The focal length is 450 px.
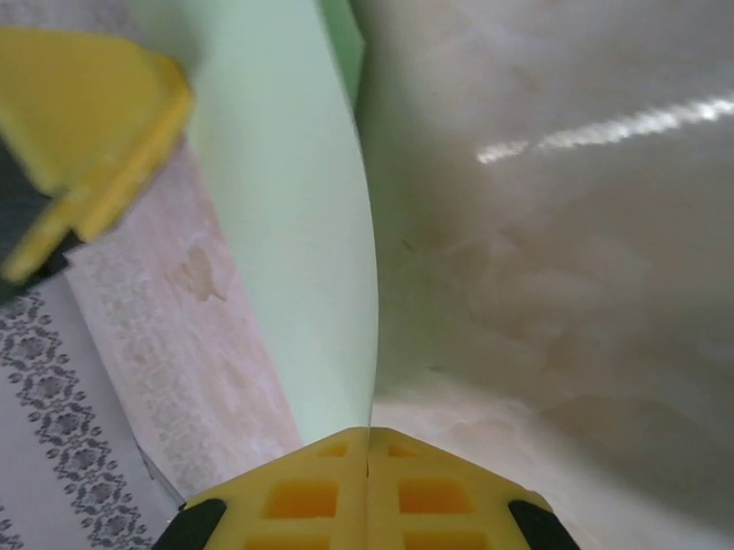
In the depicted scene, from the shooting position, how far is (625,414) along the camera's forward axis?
0.249 feet

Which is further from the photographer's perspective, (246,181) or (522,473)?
(246,181)

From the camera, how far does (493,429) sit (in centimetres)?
10.0

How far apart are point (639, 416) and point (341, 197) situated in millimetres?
76

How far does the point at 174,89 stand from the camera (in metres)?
0.12

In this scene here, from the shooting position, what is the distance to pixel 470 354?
9.7cm

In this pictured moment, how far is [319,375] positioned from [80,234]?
83 millimetres

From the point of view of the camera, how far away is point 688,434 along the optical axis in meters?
0.07

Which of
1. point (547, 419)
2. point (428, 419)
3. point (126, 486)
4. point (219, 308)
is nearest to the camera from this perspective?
point (547, 419)

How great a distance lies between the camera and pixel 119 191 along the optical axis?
128mm

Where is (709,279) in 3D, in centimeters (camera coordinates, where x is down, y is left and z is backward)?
(0.0, -4.6, -6.0)

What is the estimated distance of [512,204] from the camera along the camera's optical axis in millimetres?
78

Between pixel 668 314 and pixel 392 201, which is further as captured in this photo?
pixel 392 201

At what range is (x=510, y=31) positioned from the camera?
6.8 cm

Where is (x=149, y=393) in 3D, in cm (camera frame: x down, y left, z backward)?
(10.3, 19.8, -40.7)

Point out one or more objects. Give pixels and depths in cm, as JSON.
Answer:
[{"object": "bench", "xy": [551, 228], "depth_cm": 7.4}]

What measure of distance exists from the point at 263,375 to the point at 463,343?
11.5 centimetres

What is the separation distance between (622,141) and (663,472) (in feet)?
0.18
